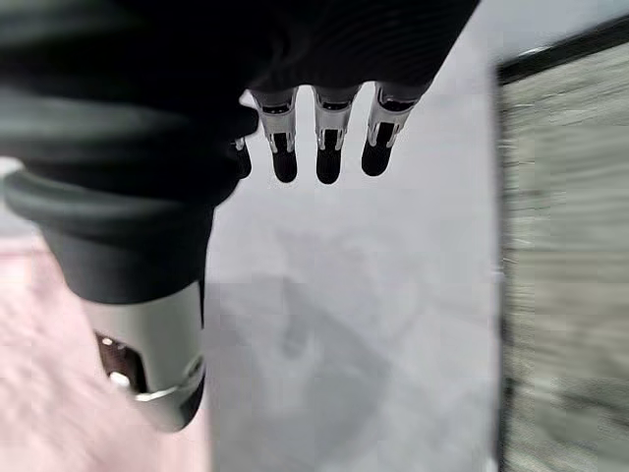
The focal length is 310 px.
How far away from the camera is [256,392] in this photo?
34.6 cm

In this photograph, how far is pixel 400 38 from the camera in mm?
76

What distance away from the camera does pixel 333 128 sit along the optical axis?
0.465 ft

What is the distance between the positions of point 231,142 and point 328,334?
1.250 ft

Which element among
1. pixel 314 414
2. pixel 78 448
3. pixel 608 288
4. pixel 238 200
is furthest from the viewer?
pixel 608 288

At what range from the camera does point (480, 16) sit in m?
0.54

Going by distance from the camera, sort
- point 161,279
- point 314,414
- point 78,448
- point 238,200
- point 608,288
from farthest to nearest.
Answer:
point 608,288 → point 314,414 → point 238,200 → point 78,448 → point 161,279

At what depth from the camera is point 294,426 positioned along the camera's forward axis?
1.263 ft

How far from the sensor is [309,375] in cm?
39.8

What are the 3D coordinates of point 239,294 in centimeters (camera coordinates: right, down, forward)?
(-6.4, 4.6, 32.7)

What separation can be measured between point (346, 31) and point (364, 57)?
12 millimetres

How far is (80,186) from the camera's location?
53 mm

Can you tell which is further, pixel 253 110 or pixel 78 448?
pixel 78 448

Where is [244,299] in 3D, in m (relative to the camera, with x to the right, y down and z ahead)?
(-0.059, 0.052, 0.331)

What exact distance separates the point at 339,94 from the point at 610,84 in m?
0.72

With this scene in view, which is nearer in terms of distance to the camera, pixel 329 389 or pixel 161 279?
pixel 161 279

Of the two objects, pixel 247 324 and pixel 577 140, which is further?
pixel 577 140

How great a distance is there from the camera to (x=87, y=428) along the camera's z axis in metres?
0.21

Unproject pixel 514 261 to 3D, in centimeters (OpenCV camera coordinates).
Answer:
(43.8, 2.0, 63.6)

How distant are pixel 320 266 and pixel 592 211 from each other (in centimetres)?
52.5

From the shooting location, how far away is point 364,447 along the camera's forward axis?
47.9 cm

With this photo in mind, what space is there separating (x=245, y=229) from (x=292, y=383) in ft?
0.65

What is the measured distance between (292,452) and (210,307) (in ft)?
0.73
